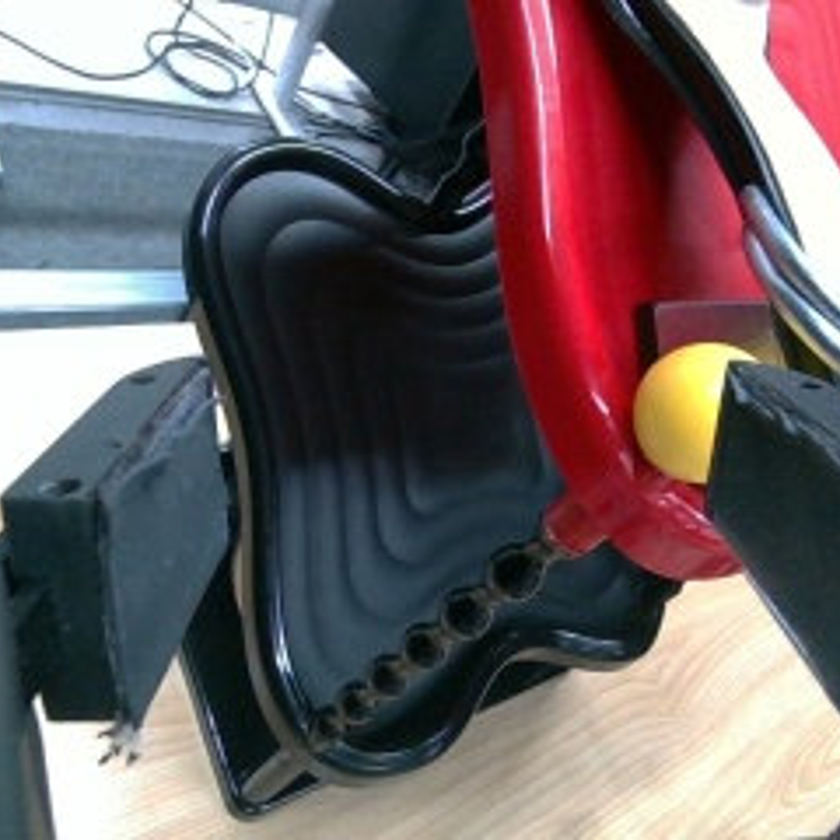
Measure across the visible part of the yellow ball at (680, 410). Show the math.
Real size ≈ 3.0 cm
Edges: (659, 468), (705, 343)
Size in the image = √((705 − 659)² + (468 − 343)²) = 133 px
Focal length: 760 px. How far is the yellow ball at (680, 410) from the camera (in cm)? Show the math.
Depth = focal length × real size ÷ size in the image = 760 × 3.0 ÷ 133 = 17.1 cm
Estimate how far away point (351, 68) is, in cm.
215.4
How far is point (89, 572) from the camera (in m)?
0.073
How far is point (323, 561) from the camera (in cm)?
35.6
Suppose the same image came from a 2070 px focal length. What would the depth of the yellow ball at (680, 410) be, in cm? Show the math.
Depth = focal length × real size ÷ size in the image = 2070 × 3.0 ÷ 133 = 46.7 cm
